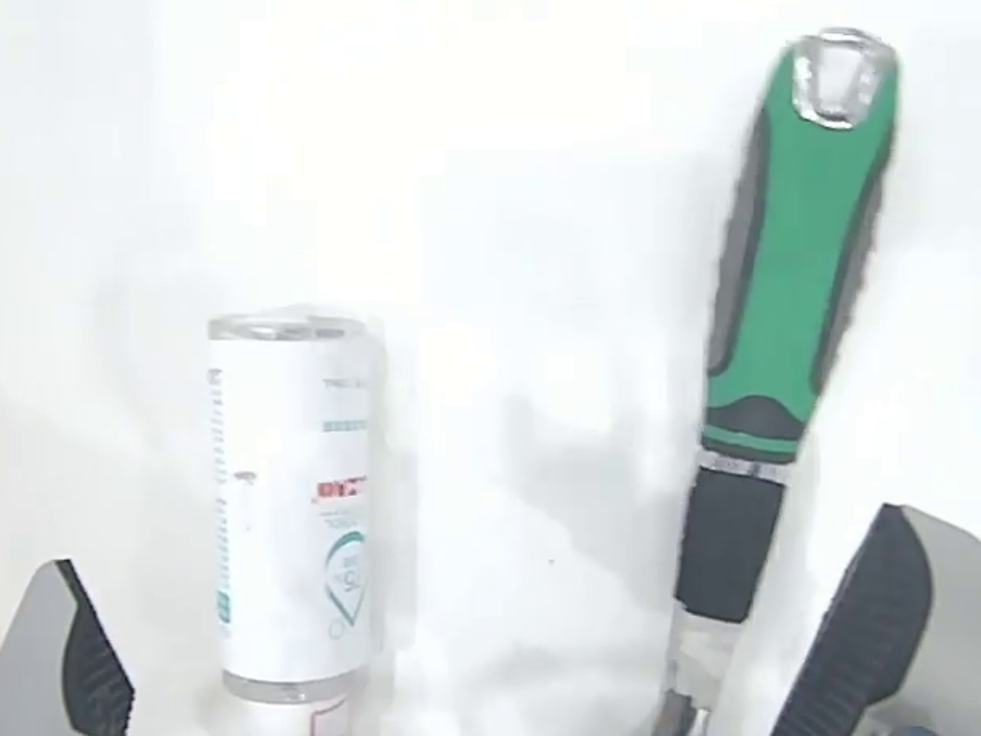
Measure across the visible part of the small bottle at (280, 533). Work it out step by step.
True size ~ 3.8 cm
Opposite edges: (218, 533), (379, 533)
Size in pixels = 379 - 218 = 161 px
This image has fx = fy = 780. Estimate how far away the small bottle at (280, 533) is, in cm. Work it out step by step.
Distance = focal length * true size / size in pixels = 780 * 3.8 / 161 = 18.4 cm
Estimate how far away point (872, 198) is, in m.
0.15
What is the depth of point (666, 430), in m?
0.19
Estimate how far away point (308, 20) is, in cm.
19.7
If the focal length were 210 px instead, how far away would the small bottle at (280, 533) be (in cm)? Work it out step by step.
Distance = focal length * true size / size in pixels = 210 * 3.8 / 161 = 5.0 cm
